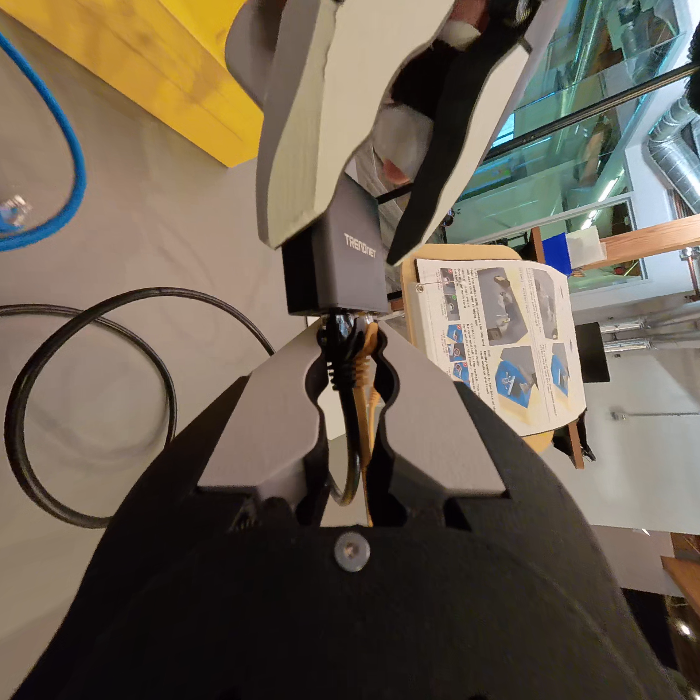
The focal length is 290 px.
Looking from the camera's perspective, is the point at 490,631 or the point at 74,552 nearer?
the point at 490,631

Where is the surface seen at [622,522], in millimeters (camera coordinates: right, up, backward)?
(3344, -2116, -3608)

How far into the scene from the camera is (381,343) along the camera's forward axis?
4.52 inches

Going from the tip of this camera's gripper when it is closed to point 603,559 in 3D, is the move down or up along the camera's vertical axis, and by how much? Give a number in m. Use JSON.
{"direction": "down", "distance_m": 0.052}

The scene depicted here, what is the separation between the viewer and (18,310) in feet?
0.605

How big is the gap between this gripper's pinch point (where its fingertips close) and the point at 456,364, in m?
0.325

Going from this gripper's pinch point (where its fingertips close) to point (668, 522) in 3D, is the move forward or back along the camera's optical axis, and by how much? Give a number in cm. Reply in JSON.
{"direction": "forward", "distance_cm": 326.7}

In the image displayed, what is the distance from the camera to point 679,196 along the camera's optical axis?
2957 mm

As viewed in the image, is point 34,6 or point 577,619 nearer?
point 577,619

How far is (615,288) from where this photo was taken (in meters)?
3.204

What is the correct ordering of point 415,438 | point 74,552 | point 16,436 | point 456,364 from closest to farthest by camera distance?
point 415,438
point 16,436
point 74,552
point 456,364

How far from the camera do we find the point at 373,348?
0.392ft

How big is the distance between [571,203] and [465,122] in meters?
5.787

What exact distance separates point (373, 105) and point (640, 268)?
4593 millimetres

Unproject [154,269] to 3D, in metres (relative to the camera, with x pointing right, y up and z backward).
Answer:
(-0.179, 0.074, -0.269)

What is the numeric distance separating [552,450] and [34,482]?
4.874 m

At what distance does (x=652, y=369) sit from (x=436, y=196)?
493.2 cm

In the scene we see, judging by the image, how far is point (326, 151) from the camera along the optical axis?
76 mm

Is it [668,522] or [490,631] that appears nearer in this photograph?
[490,631]

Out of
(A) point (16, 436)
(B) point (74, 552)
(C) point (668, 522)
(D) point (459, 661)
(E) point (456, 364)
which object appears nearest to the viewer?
(D) point (459, 661)

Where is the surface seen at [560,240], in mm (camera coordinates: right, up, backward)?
(1052, 547, -1467)

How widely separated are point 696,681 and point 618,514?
3925mm

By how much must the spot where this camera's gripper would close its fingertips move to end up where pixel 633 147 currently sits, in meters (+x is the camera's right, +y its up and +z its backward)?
(3.039, 2.160, -3.000)

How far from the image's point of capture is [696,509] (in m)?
3.317

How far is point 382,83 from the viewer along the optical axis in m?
0.075

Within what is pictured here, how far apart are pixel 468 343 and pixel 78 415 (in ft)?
1.464

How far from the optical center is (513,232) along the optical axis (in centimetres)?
370.9
